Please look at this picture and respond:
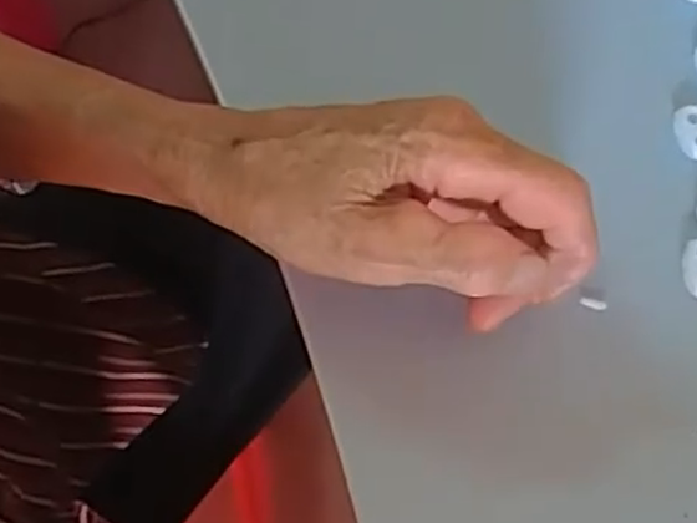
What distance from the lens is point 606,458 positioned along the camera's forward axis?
0.966ft

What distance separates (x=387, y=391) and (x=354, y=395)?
0.012 m

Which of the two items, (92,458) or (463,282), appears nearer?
(463,282)

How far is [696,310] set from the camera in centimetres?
30.9

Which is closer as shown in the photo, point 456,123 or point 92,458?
point 456,123

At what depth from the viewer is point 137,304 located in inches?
19.31

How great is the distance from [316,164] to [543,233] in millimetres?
74

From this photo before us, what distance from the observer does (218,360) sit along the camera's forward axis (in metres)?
0.530

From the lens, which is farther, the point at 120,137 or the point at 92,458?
the point at 92,458

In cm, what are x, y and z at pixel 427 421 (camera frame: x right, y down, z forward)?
(2.7, 5.4, 30.2)

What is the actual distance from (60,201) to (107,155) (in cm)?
22.9

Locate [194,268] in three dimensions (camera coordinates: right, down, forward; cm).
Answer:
(-8.8, 0.4, 51.8)

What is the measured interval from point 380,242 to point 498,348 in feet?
0.243

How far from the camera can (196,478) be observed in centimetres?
53.5

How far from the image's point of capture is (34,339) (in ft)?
1.480

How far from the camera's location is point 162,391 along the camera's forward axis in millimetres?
460

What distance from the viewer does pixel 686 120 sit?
1.080ft

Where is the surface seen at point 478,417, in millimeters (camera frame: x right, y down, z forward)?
(44, 53, 300)

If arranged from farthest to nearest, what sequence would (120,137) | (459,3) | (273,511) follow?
(273,511) > (459,3) > (120,137)

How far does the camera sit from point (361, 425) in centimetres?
30.3

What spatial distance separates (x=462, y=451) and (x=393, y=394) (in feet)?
0.098

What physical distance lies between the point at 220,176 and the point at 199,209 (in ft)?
0.059

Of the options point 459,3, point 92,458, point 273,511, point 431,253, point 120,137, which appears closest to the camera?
point 431,253
